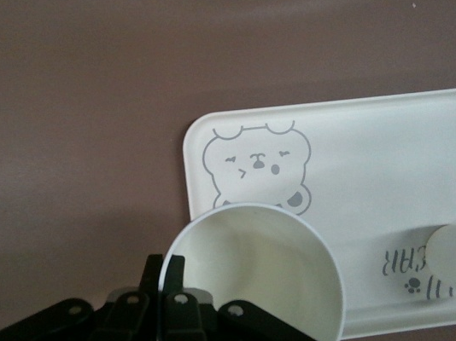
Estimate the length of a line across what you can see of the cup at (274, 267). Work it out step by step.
Actual size ≈ 7.7 cm
Edge pixels: (178, 234), (343, 291)
Apparent size = √((343 − 178)² + (291 − 234)²) = 175 px
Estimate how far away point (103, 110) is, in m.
0.31
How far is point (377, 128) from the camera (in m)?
0.32
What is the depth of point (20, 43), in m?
0.30
